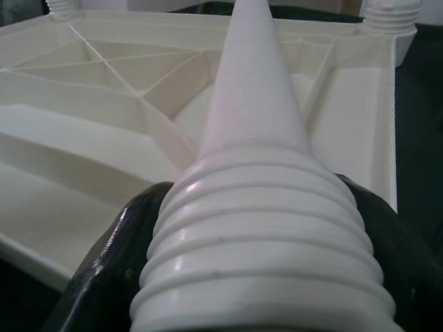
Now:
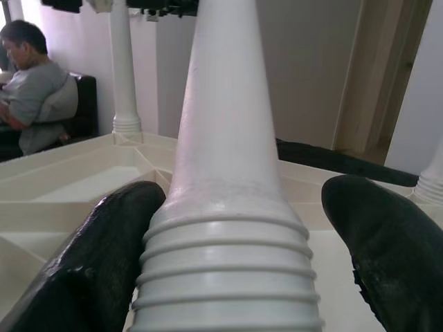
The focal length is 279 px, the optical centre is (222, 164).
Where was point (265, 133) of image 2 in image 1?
moved
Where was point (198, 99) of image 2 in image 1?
moved
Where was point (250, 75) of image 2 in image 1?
moved
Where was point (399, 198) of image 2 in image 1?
on the gripper
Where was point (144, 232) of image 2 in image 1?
on the gripper
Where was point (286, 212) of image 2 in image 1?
on the gripper
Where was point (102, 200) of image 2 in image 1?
on the gripper
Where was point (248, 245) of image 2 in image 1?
moved
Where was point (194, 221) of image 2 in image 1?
moved
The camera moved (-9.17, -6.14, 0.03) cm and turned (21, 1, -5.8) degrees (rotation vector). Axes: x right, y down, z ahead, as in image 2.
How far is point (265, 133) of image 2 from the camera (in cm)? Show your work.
Match in image 1: it moved, so can't triangulate
Depth ≈ 8.4 cm
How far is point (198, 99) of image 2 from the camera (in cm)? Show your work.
Match in image 1: it moved, so can't triangulate
Depth ≈ 9.3 cm
